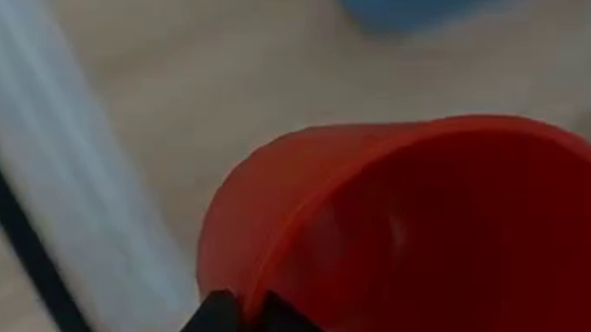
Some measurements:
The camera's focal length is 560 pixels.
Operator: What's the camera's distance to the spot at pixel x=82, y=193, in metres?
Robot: 0.215 metres
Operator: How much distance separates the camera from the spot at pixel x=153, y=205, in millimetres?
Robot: 222 millimetres
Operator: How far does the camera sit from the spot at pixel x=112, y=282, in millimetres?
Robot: 215 millimetres
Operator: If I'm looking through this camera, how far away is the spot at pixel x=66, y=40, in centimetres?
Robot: 21.7 centimetres
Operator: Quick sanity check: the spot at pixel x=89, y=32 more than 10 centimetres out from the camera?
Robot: yes
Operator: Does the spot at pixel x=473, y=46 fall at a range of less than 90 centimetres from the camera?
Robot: yes
